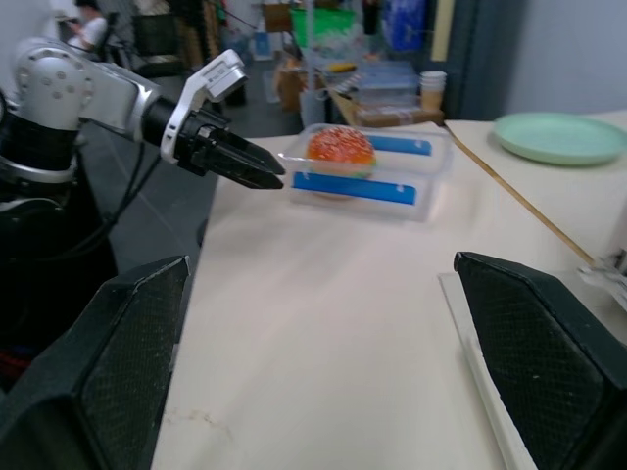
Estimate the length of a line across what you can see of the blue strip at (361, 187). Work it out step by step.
Real size ~ 14.2 cm
Edges: (294, 178), (416, 196)
Size in pixels = sqrt((416 - 294)**2 + (196 - 178)**2) = 123 px
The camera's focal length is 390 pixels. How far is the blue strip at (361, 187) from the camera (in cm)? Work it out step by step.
Depth = focal length * real size / size in pixels = 390 * 14.2 / 123 = 45.0 cm
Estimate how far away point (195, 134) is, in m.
0.344
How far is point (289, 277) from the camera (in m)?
0.380
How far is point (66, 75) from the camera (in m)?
0.309
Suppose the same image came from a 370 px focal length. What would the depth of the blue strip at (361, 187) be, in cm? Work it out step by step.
Depth = focal length * real size / size in pixels = 370 * 14.2 / 123 = 42.7 cm
